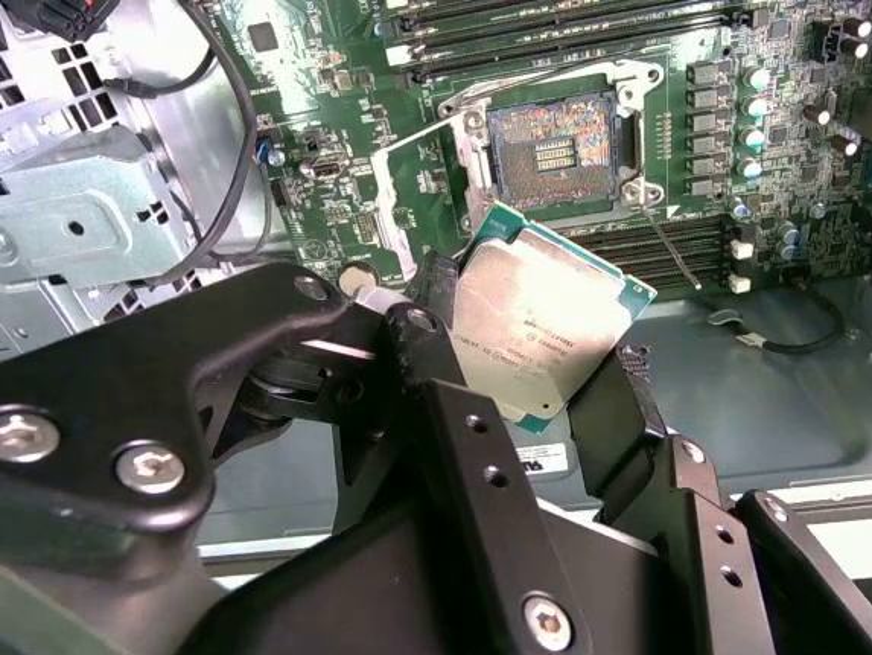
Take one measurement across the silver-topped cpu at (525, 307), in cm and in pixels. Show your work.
Real size: about 4.5 cm
Edge pixels: (460, 253), (596, 366)
Size in the image = sqrt((596 - 460)^2 + (366 - 253)^2) = 177 px
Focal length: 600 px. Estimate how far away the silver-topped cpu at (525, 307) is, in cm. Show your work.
Depth = focal length * real size / size in the image = 600 * 4.5 / 177 = 15.3 cm
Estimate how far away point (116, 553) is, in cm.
5.7
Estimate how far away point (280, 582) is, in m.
0.06
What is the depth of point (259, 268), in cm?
10.2
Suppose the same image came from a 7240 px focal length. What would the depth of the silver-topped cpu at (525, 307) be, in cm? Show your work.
Depth = focal length * real size / size in the image = 7240 * 4.5 / 177 = 184.1 cm
